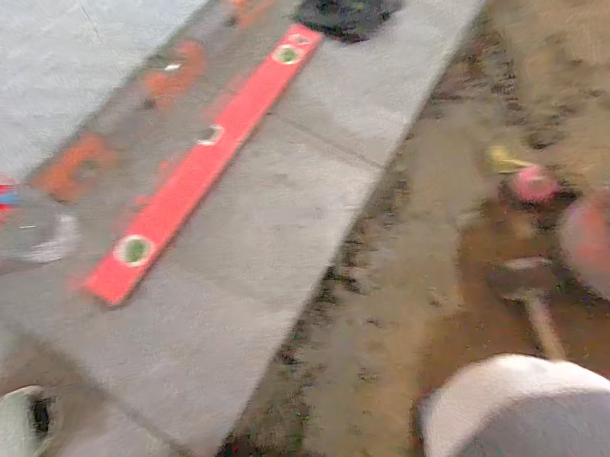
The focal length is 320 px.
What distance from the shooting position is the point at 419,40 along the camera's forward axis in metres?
0.638

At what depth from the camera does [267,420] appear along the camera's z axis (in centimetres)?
44.5

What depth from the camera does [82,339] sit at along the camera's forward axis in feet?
1.850

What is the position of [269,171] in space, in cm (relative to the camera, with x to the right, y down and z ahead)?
(-6.0, -9.7, 55.0)

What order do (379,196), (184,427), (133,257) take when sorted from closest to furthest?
(184,427) < (133,257) < (379,196)

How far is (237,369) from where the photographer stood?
1.471 feet

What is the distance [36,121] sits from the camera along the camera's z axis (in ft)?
1.675

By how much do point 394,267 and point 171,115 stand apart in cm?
47.9

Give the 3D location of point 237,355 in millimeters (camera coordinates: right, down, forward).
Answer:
(-95, 178, 452)

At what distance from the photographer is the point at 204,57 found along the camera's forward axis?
0.633 m

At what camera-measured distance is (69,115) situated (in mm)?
563

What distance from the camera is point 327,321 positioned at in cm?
50.8

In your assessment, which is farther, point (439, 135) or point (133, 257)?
point (439, 135)

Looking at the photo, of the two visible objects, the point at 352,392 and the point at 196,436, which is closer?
the point at 196,436

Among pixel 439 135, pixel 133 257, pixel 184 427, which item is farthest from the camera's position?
pixel 439 135

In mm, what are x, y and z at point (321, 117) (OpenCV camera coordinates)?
(30, -206, 598)

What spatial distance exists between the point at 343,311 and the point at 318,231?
135 millimetres

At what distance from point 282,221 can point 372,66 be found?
35.8 centimetres

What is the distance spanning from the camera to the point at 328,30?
63.7cm

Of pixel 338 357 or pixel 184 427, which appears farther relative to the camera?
pixel 338 357

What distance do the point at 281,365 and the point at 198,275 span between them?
0.178m

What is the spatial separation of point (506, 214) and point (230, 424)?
0.574 meters

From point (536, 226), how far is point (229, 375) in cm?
56.8
